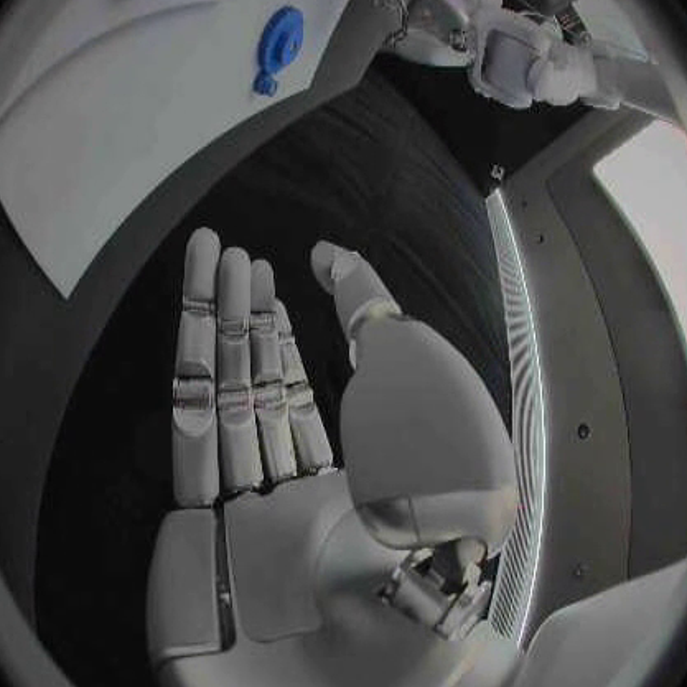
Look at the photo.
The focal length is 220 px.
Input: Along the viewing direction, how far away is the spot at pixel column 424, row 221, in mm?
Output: 1169 millimeters.
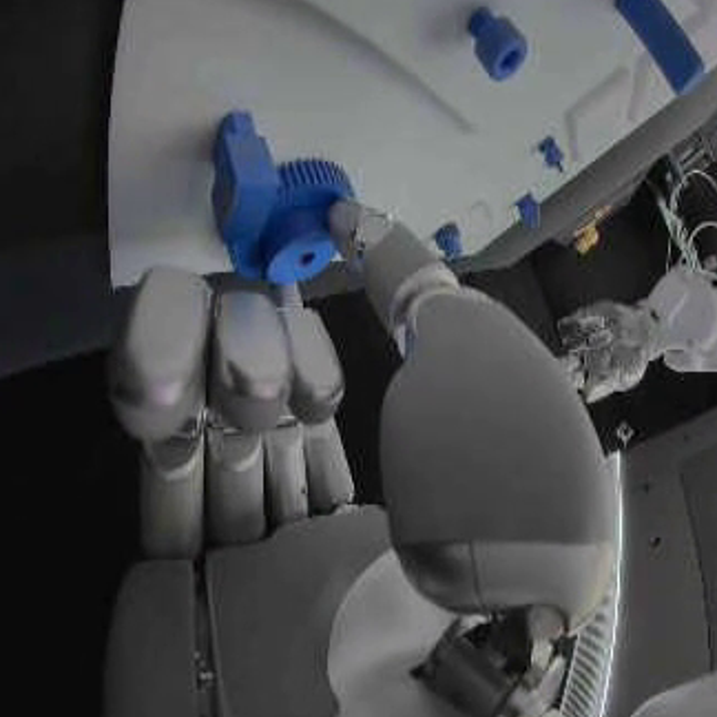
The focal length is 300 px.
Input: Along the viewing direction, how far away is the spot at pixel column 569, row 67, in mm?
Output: 96 millimeters.
